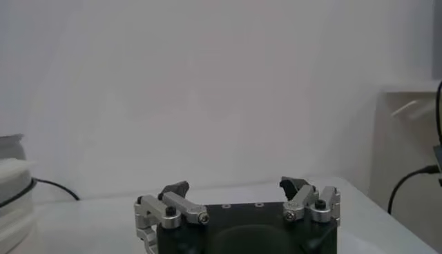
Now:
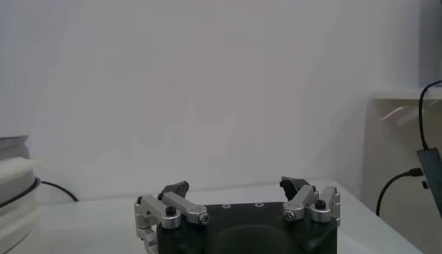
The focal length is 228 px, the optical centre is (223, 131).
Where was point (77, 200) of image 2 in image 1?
[78, 199]
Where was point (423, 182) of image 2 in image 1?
[440, 180]
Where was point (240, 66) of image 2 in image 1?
[245, 60]
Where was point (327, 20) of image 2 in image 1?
[336, 10]
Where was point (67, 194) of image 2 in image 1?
[68, 192]
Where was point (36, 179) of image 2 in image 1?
[32, 180]
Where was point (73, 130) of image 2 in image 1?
[72, 128]
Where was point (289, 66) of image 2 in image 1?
[296, 59]
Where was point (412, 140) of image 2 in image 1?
[425, 136]
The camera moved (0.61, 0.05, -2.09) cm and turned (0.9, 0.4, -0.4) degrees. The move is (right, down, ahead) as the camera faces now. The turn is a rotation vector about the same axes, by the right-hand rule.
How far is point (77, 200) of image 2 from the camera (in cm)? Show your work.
In image 1: (78, 199)
Lens distortion: small
With the camera's turn undone = (78, 199) rotated by (-0.9, -0.4, 0.4) degrees = (75, 202)
Shift in x = 75 - 77 = -2 px, too small to triangulate
Depth by eye ≈ 64.9 cm
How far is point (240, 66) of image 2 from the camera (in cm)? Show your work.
In image 1: (245, 60)
Lens distortion: small
With the camera's turn undone = (245, 60) rotated by (-0.9, -0.4, 0.4) degrees = (244, 64)
Shift in x = 244 - 240 = 4 px, too small to triangulate
Depth by eye ≈ 57.8 cm
